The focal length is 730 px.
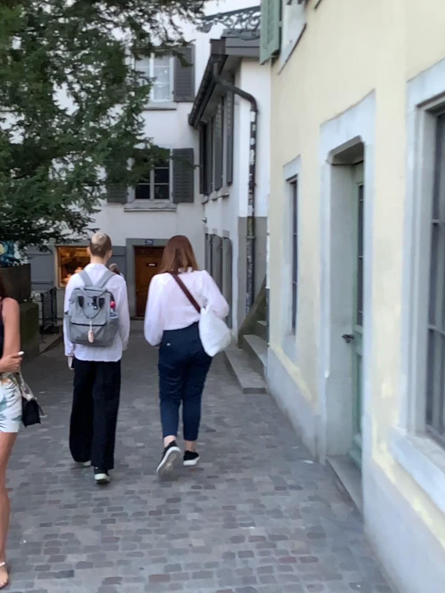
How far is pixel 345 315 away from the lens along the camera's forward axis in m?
4.99

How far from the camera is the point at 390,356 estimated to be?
3.21 metres

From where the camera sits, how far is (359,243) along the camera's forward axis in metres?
4.77

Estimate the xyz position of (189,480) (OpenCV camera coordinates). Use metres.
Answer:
(-0.22, 1.23, 4.88)

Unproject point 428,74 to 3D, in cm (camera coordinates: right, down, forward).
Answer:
(77, -84, 279)

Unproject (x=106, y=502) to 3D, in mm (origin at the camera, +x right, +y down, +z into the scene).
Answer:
(-714, 1271, 4493)

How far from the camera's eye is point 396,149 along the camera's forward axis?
314cm

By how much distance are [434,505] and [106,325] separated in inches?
106

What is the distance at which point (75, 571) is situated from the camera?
3511 mm

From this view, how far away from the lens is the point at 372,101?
357 centimetres

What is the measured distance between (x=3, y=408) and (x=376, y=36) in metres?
2.53

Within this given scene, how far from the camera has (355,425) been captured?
16.5 ft

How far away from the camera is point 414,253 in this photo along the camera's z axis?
315cm

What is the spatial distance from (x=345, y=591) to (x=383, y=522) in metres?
0.40

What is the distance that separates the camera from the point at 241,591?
325 centimetres
